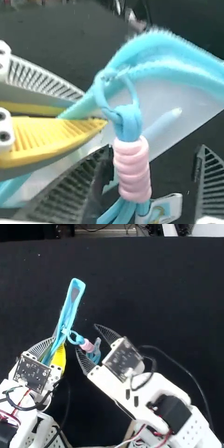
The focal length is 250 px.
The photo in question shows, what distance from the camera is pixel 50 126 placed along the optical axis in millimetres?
145

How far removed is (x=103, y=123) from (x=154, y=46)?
63 mm

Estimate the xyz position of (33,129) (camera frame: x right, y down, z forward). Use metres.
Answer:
(-0.041, 0.009, 0.136)

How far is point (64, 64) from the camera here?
0.47 metres

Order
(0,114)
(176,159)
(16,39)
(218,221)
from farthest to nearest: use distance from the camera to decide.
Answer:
(16,39) → (176,159) → (0,114) → (218,221)

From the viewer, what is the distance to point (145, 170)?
123mm

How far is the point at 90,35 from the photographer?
0.55 m

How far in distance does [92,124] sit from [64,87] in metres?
0.03

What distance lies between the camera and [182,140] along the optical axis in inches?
14.24

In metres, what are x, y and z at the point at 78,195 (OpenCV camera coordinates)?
(-0.013, 0.033, 0.099)

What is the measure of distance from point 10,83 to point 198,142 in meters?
0.29

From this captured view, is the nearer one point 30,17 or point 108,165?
point 108,165

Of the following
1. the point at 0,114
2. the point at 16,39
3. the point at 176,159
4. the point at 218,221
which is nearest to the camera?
the point at 218,221

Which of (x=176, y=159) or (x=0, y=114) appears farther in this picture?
(x=176, y=159)

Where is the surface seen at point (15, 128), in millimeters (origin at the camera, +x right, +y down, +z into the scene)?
(-48, 8, 131)

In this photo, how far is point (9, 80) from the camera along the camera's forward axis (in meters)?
0.15

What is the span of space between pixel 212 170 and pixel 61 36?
19.41 inches

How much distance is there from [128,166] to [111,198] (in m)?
0.20

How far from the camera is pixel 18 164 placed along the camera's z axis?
4.77 inches

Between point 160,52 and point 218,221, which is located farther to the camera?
point 160,52

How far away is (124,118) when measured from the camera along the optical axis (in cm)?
11.9

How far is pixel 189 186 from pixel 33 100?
0.23 m

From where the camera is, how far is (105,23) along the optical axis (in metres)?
0.59
